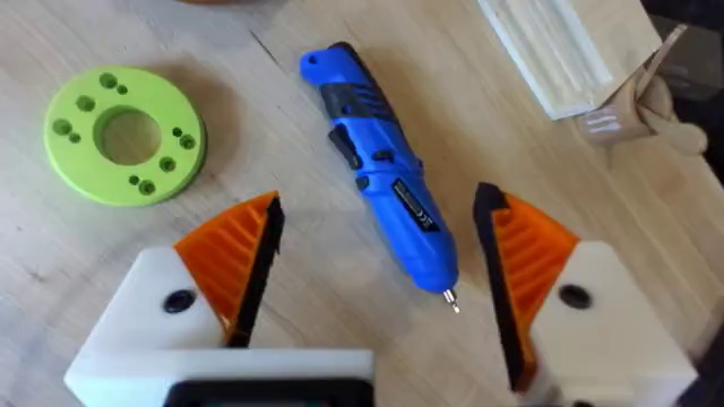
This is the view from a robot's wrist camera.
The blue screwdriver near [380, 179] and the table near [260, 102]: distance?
The distance is about 10.7 centimeters.
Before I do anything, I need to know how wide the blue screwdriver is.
About 5.1 centimeters, judging by the image.
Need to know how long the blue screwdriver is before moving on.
It comes to about 20.3 centimeters.
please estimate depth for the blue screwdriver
Roughly 30.0 centimeters.
